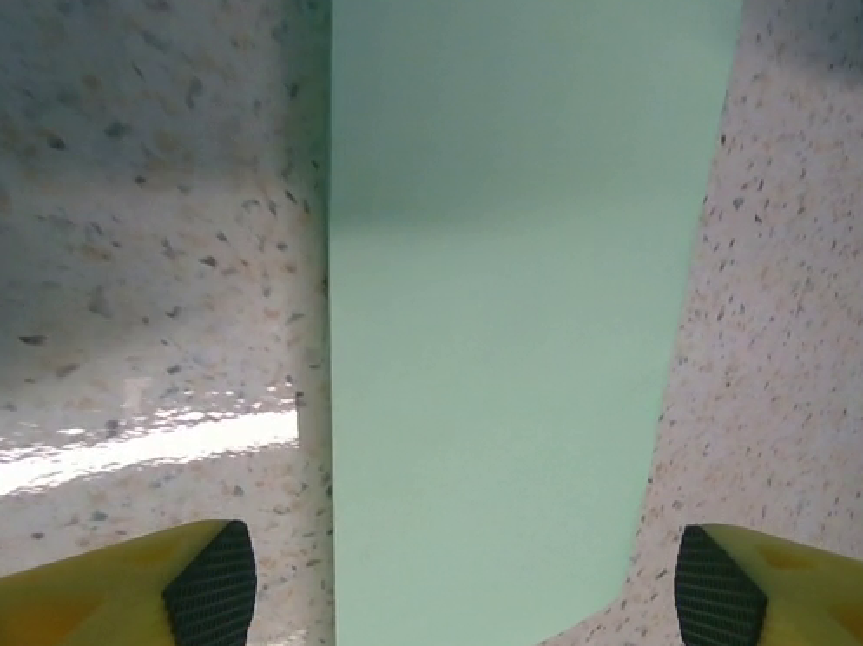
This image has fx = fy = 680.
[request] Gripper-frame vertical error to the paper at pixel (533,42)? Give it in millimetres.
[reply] Up by 58 mm
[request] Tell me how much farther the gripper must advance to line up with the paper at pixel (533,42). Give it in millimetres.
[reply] Around 85 mm
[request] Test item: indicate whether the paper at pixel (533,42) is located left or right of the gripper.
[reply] Right
